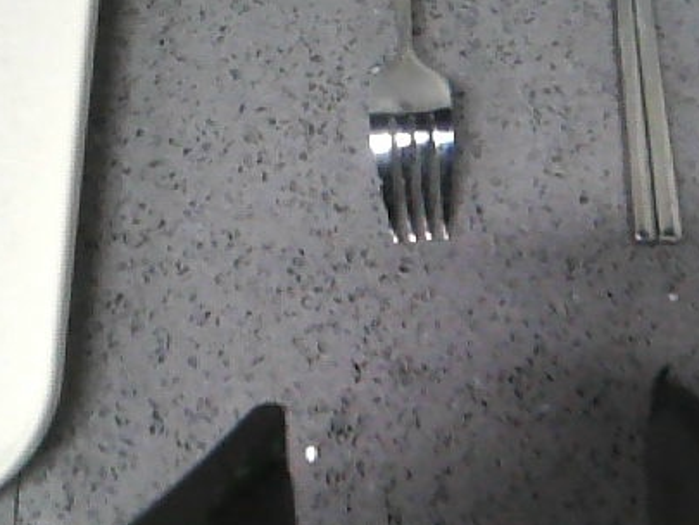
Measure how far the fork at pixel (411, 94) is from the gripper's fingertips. ~0.14 m
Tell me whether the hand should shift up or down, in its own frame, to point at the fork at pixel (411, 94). up
